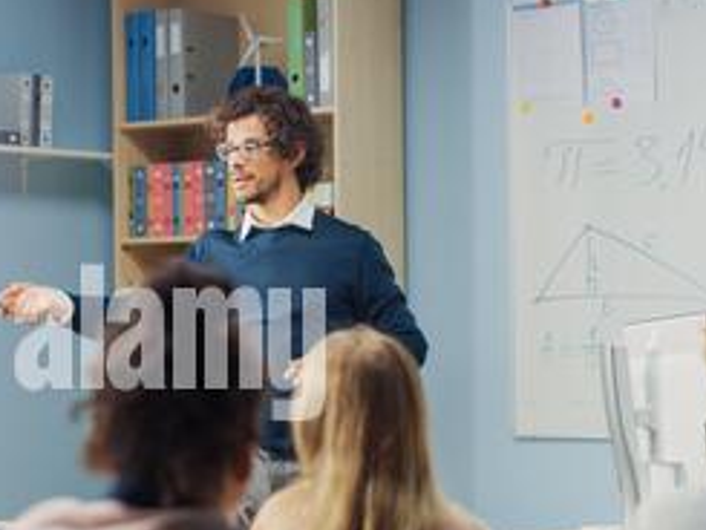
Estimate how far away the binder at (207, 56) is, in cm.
666.0
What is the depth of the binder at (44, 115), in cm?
662.9
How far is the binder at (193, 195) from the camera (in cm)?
662.1
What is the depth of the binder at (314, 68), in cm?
630.1
